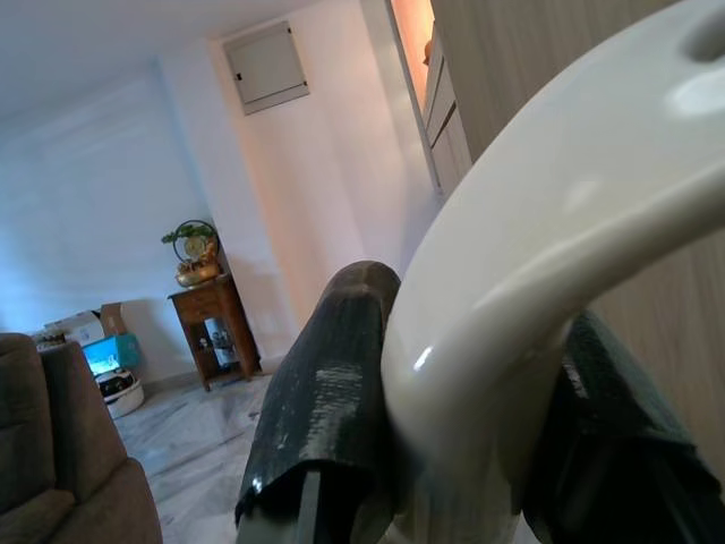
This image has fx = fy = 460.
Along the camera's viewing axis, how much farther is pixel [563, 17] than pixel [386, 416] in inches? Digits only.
30.0
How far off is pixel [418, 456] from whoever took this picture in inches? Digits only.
2.4
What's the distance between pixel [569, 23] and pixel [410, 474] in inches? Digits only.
37.9
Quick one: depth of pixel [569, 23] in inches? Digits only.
32.5
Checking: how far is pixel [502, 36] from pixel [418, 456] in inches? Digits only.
36.8
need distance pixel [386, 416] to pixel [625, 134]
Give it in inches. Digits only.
1.9
